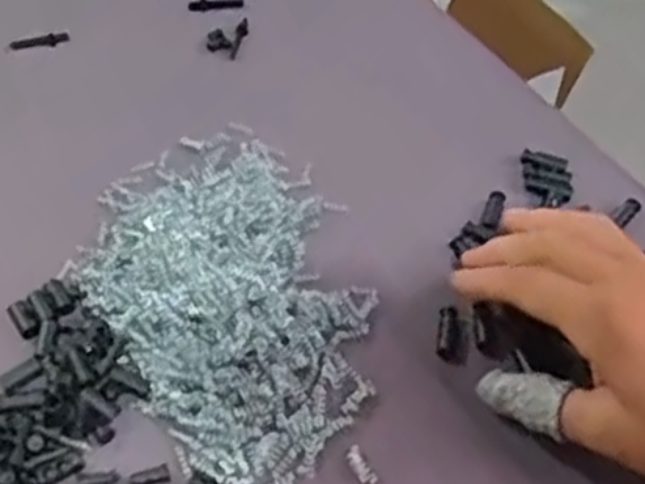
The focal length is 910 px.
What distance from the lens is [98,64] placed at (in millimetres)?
582

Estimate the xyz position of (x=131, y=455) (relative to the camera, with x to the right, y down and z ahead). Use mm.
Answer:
(-82, 91, 393)

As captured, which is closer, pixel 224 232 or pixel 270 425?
pixel 270 425

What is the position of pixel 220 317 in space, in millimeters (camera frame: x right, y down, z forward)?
(-47, 34, 420)

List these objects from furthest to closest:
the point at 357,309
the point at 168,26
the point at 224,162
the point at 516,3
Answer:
the point at 516,3, the point at 168,26, the point at 224,162, the point at 357,309

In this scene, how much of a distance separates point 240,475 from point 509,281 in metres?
0.142

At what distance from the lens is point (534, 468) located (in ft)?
1.257

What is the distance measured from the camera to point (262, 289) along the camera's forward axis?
1.423ft

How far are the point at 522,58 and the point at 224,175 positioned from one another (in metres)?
0.713

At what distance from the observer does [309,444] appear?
0.393 metres

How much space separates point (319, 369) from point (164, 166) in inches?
6.34

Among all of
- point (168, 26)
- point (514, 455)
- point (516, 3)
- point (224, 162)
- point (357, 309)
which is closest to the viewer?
point (514, 455)

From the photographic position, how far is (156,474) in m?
0.387

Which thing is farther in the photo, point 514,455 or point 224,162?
point 224,162

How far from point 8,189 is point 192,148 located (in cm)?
10.6

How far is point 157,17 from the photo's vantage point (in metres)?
0.598

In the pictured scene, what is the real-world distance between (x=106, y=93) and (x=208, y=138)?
0.283 feet

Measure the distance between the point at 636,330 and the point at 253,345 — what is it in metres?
0.167

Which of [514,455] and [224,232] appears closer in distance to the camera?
[514,455]

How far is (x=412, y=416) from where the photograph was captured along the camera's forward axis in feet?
1.314

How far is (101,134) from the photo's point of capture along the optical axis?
548 mm

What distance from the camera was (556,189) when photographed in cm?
48.9

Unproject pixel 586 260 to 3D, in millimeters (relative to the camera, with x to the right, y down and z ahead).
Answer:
(113, 8, 388)
